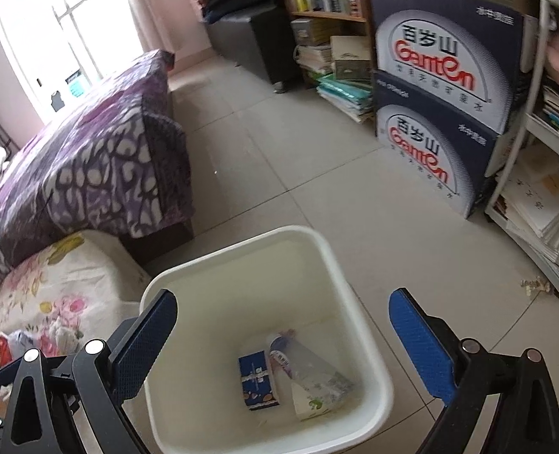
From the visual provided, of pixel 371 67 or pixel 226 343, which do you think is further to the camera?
pixel 371 67

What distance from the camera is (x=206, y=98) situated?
1279 mm

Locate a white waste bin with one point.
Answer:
(369, 388)

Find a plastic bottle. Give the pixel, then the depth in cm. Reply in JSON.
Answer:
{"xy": [310, 371], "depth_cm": 37.9}

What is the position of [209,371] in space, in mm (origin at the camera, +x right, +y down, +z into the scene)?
(-105, 214, 337)

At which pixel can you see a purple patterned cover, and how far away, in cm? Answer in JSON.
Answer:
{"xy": [85, 172], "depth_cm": 40.9}

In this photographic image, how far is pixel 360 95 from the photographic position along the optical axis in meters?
0.655

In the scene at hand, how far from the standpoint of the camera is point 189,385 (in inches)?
10.62

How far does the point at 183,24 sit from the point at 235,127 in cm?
163.6

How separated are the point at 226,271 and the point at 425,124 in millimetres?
515

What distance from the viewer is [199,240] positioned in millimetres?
669

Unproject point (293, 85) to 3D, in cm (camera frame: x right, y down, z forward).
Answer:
(6.1, -65.5, 109.2)

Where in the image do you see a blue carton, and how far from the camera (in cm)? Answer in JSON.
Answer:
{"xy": [258, 380], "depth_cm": 39.9}

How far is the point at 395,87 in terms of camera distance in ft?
1.694

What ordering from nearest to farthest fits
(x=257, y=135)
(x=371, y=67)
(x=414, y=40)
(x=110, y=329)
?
(x=110, y=329) < (x=414, y=40) < (x=371, y=67) < (x=257, y=135)

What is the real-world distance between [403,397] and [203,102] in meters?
1.469

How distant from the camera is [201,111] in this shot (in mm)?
1176

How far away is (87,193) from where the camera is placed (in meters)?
0.421

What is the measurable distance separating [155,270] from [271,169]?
17.40 inches

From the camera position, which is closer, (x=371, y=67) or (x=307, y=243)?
(x=307, y=243)

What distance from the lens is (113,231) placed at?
1.582ft
